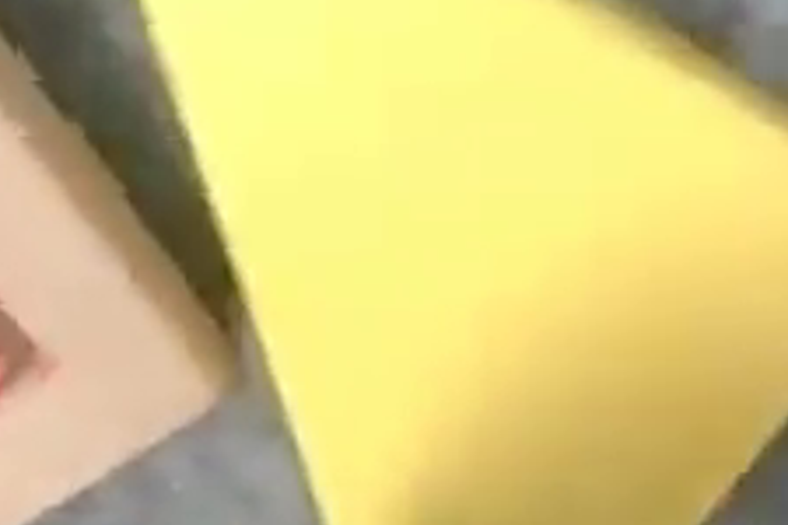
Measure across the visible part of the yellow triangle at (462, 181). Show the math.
Actual span ~ 3.9 cm
Edges: (231, 264), (743, 82)
Span in pixels = sqrt((743 - 231)**2 + (264 - 82)**2) = 543 px
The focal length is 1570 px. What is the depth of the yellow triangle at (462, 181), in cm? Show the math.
Depth = focal length * actual span / span in pixels = 1570 * 3.9 / 543 = 11.3 cm
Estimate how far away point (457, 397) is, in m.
0.121
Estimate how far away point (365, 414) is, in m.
0.122
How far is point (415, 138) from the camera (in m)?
0.112
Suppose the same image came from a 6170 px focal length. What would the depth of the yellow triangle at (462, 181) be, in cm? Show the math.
Depth = focal length * actual span / span in pixels = 6170 * 3.9 / 543 = 44.3 cm
